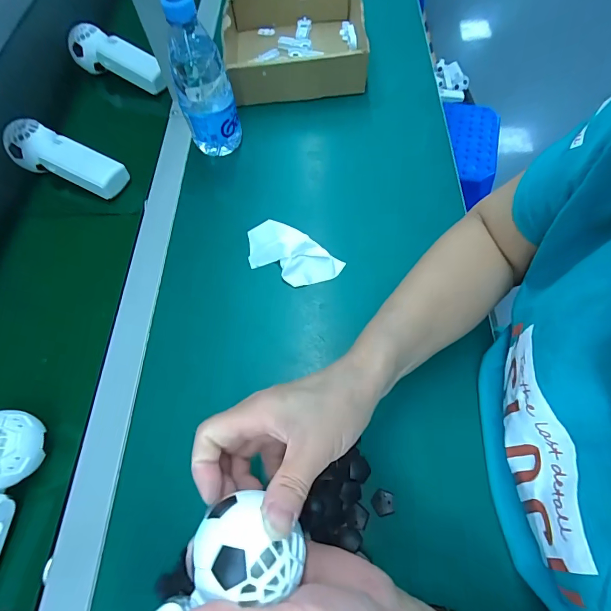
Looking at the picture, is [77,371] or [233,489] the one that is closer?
[233,489]

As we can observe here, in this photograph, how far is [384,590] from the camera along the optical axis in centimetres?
19.6

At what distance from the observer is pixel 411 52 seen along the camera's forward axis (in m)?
0.611

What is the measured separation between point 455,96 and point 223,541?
173.9 cm

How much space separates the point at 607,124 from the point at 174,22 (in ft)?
1.254

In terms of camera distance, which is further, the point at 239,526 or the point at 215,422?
the point at 215,422

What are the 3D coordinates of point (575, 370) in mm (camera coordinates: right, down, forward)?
(154, 38, 204)

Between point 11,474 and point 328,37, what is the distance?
739 mm

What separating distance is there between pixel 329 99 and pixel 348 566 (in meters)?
0.554

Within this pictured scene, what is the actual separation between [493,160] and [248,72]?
65.4 centimetres

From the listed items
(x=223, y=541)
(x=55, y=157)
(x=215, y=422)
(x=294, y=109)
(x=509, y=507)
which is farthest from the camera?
(x=294, y=109)

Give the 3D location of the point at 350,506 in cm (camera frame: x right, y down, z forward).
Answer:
(3.7, 16.7, 28.6)

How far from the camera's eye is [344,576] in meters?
0.203

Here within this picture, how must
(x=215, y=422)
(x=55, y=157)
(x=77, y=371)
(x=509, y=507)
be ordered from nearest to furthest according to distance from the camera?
(x=215, y=422) → (x=509, y=507) → (x=77, y=371) → (x=55, y=157)

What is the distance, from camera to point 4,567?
0.286m

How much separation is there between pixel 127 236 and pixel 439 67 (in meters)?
1.637

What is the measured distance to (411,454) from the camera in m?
0.306

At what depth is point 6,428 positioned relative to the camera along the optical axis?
289 millimetres

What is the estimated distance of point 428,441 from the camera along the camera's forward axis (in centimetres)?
31.1

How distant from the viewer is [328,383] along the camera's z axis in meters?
0.220

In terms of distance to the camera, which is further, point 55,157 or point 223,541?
point 55,157

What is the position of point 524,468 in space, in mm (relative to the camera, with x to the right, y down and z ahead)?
(145, 110, 234)

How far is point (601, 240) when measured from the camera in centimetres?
20.7
